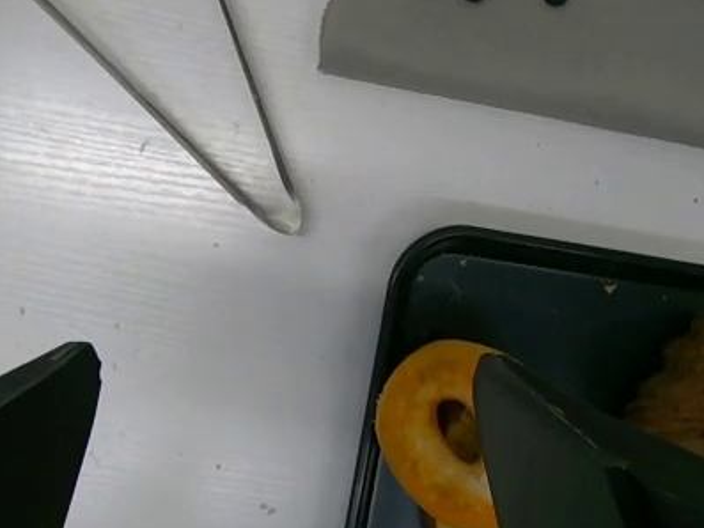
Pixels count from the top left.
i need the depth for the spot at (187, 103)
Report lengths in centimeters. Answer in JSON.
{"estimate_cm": 36.2}
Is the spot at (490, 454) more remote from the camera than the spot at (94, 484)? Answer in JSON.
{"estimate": false}
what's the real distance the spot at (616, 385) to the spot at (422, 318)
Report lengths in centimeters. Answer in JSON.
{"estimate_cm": 11.8}
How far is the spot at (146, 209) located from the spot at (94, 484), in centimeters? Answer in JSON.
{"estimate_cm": 15.6}
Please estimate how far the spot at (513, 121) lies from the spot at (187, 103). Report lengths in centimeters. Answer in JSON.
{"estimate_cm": 17.4}
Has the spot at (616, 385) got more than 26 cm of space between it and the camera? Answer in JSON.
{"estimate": true}
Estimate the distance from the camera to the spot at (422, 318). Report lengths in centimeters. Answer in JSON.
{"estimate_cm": 38.5}
